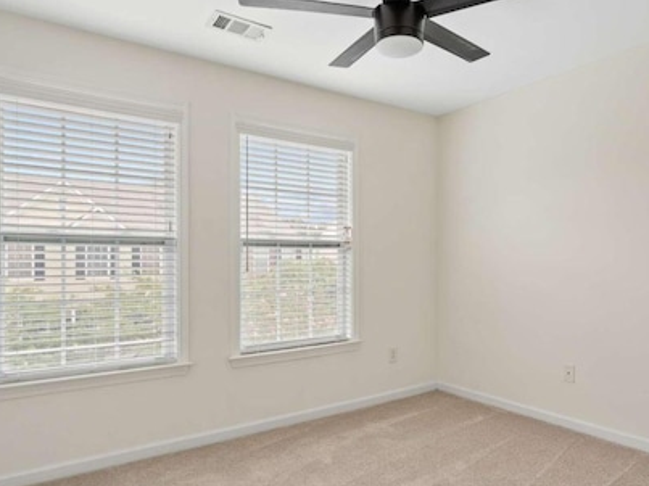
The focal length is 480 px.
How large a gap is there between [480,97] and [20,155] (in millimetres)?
3192

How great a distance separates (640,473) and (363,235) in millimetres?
2488

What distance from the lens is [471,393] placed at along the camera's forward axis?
3.99 metres

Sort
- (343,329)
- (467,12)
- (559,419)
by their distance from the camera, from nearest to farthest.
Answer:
1. (467,12)
2. (559,419)
3. (343,329)

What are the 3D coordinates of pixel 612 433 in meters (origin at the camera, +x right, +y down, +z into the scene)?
(1.91, 1.26, 2.94)

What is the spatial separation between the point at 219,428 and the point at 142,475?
1.94 ft

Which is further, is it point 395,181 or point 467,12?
point 395,181

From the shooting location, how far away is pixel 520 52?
3.03 m

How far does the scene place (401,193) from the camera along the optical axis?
4212 mm

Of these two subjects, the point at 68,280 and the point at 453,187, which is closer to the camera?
the point at 68,280

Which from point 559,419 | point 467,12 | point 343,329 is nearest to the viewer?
point 467,12

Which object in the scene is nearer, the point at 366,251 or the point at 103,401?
the point at 103,401

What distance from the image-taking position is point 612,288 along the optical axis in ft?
9.85

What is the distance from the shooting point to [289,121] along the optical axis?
3.64m

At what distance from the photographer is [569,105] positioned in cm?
330

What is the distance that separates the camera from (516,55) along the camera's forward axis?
10.1ft

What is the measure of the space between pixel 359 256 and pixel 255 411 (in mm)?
1428

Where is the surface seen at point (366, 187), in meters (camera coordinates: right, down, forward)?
(0.37, -0.46, 4.01)

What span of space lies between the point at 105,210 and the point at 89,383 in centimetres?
101

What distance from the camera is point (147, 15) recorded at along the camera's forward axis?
2.77 m

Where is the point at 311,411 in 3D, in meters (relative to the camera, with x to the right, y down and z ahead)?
(-0.08, 1.29, 3.65)

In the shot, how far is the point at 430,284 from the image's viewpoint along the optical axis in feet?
14.4

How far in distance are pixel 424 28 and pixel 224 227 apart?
6.09ft
